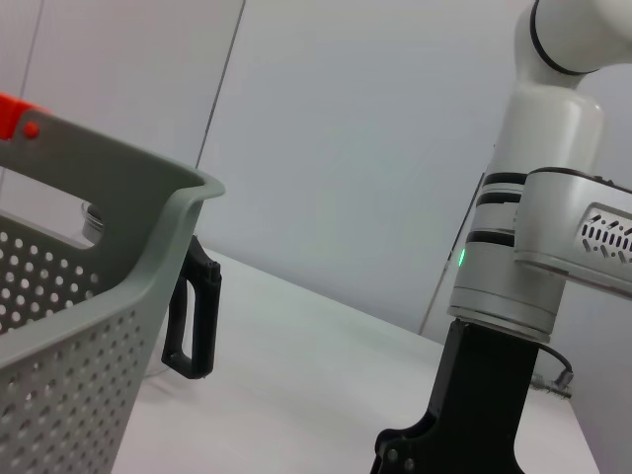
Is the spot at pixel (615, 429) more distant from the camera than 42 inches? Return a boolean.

False

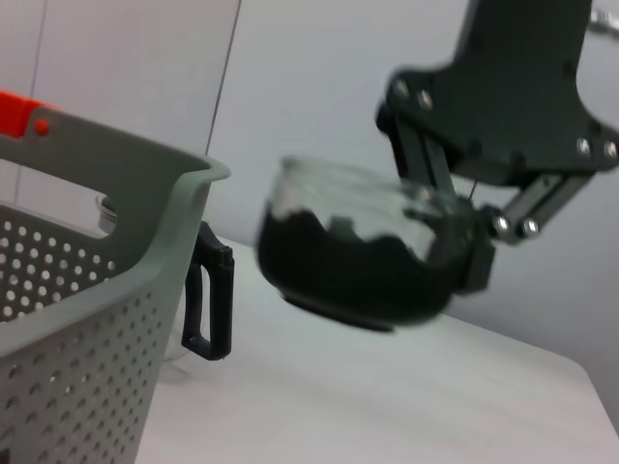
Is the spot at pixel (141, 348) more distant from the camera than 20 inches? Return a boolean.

False

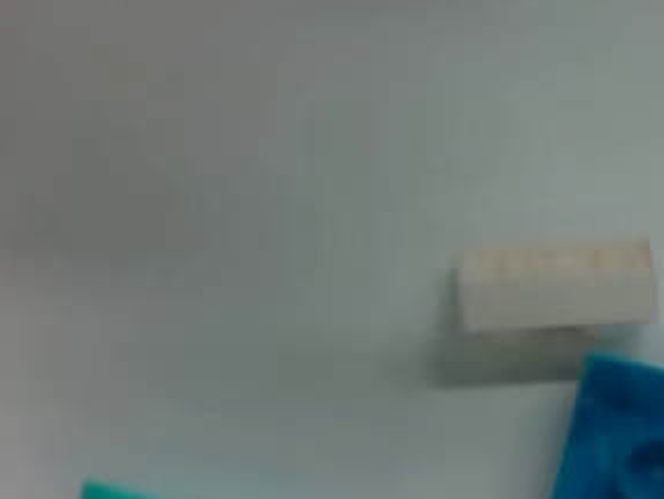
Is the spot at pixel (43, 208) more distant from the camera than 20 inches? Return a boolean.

False

